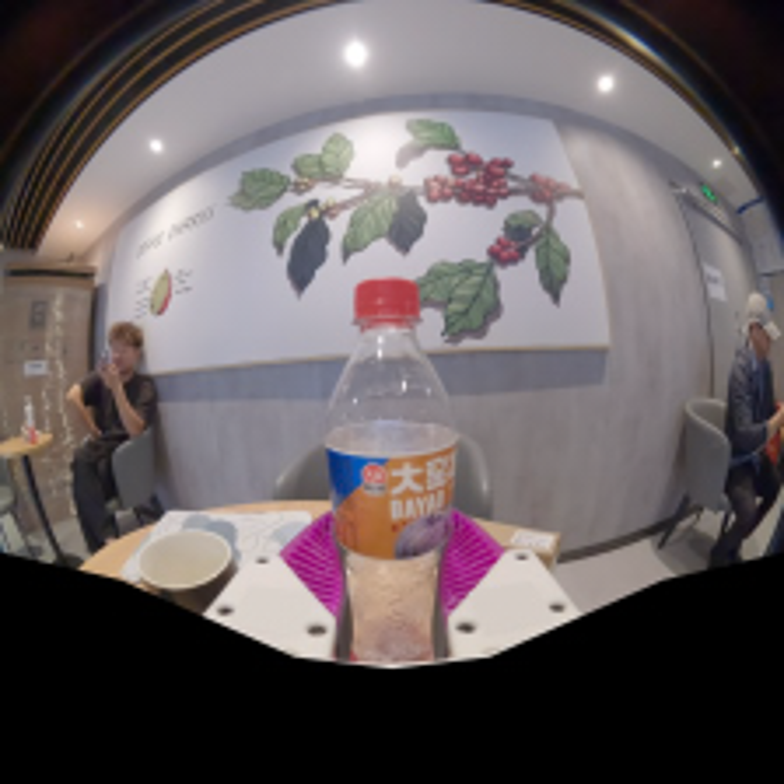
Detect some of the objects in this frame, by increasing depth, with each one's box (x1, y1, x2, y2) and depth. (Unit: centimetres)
- beige bowl: [140, 532, 238, 612]; 14.3 cm
- paper placemat: [511, 532, 556, 553]; 20.8 cm
- paper placemat: [122, 511, 312, 581]; 34.0 cm
- gray chair: [273, 434, 494, 518]; 92.7 cm
- botanical wall picture: [231, 119, 581, 340]; 109.1 cm

